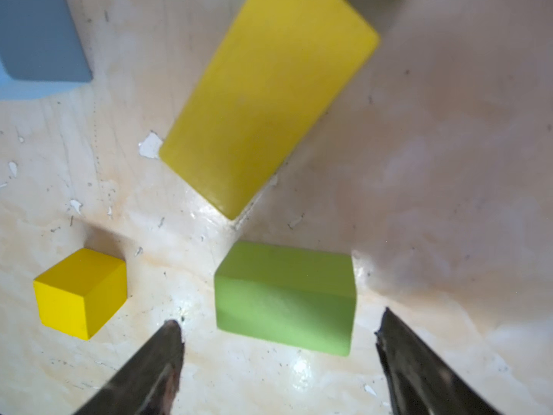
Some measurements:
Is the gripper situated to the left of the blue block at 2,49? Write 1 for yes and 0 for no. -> 0
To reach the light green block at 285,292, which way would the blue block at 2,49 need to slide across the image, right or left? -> Right.
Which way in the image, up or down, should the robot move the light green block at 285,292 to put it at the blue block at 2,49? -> Up.
